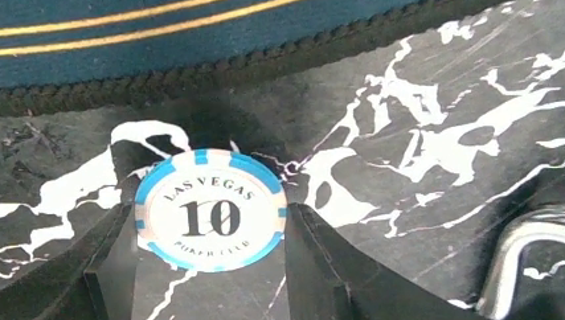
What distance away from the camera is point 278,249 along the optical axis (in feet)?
0.570

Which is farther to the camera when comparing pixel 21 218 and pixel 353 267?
pixel 21 218

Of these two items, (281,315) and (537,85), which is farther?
(281,315)

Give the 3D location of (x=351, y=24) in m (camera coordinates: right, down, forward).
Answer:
(0.015, -0.029, 0.126)

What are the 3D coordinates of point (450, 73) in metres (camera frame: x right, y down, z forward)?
(0.040, -0.021, 0.142)

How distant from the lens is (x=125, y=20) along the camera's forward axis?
12.2 cm

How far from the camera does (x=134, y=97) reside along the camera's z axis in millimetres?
132

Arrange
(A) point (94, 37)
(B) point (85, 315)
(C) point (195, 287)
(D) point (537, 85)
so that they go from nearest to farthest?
1. (B) point (85, 315)
2. (A) point (94, 37)
3. (D) point (537, 85)
4. (C) point (195, 287)

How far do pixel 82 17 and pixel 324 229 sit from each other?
0.226 ft

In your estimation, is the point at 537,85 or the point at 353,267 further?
the point at 537,85

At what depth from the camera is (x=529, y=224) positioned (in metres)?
0.162

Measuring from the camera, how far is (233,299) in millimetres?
186

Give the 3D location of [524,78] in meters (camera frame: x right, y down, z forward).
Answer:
(0.058, -0.020, 0.144)

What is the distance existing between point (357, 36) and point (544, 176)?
72mm

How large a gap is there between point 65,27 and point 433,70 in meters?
0.086

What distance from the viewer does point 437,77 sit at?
142 mm

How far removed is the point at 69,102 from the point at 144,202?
1.26 inches

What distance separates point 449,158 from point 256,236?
5.5 centimetres

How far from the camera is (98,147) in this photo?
0.481 feet

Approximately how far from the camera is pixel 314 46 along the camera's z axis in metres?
0.127

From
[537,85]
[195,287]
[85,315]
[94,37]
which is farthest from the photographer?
[195,287]

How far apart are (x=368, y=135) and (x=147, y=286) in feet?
0.278

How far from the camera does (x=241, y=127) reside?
147 millimetres
